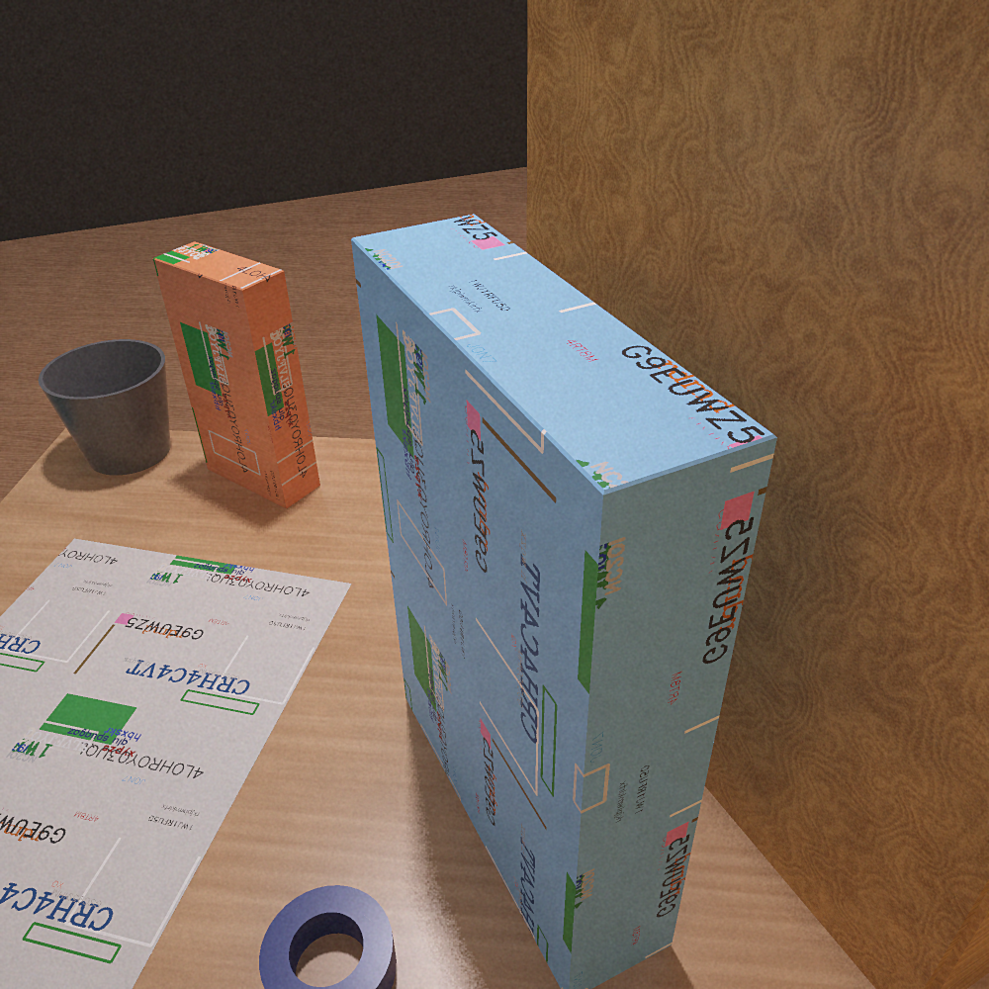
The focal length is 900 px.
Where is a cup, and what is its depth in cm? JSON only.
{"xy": [118, 417], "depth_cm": 66.1}
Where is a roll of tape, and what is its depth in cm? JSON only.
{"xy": [320, 922], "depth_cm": 40.3}
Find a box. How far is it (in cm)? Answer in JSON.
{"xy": [557, 575], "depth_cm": 25.9}
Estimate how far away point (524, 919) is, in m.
0.412
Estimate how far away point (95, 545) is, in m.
0.633
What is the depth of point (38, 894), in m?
0.428
